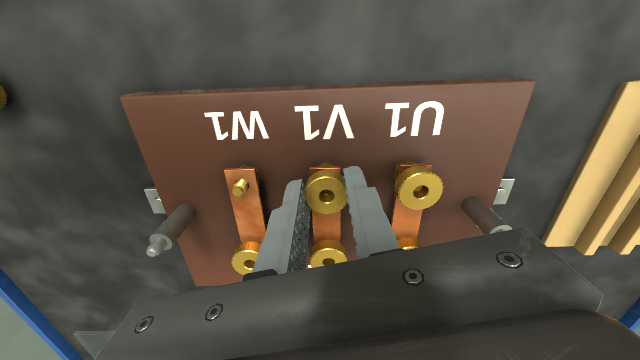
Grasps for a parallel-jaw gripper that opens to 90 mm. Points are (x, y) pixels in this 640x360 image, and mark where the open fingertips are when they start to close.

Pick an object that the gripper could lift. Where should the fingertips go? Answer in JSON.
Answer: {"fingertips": [[378, 195], [442, 154]]}

